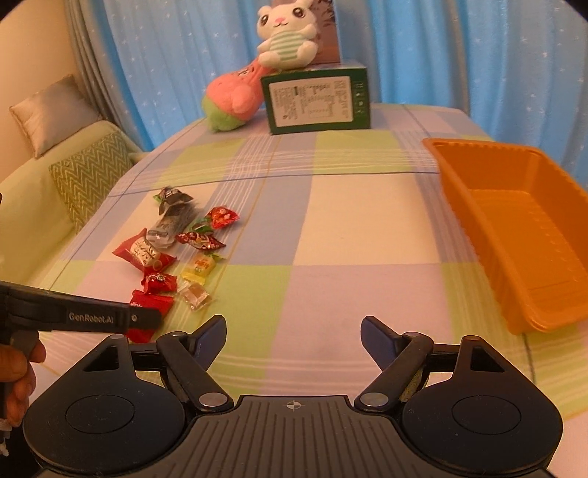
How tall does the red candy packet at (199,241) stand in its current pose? I'd say 0.030 meters.
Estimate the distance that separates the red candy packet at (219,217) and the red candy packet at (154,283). They're about 0.111 meters apart.
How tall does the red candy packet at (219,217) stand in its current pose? I'd say 0.019 meters.
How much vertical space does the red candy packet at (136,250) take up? I'd say 0.038 meters.
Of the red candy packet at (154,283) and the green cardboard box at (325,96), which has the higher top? The green cardboard box is taller.
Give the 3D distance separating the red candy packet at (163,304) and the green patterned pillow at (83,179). Just about 1.110 meters.
